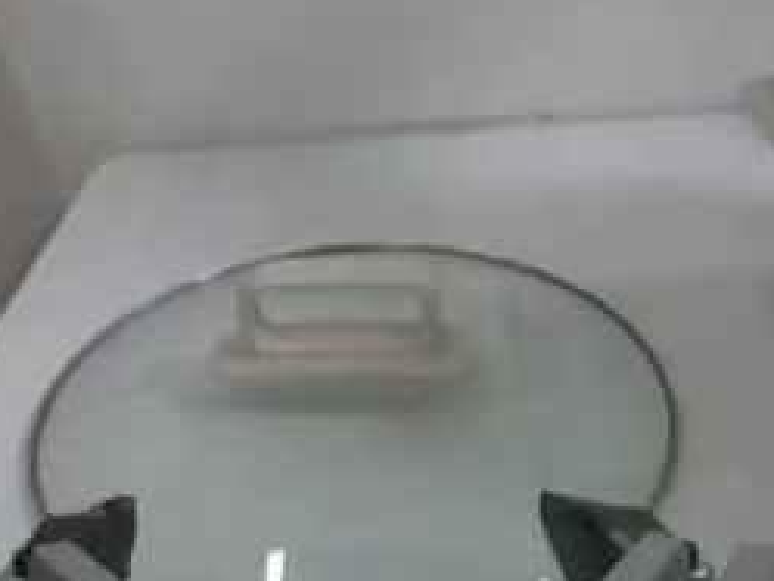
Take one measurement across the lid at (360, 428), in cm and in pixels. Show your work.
Real size ≈ 28.0 cm
Edges: (32, 428), (672, 428)
Apparent size = 672 - 32 = 640 px
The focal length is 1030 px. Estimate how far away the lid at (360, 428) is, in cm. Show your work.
Depth = focal length · real size / apparent size = 1030 · 28.0 / 640 = 45.1 cm
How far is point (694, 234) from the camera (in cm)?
56.8
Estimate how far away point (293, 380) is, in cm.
48.3
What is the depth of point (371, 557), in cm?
37.8
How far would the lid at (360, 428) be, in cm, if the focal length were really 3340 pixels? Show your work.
Depth = focal length · real size / apparent size = 3340 · 28.0 / 640 = 146.1 cm
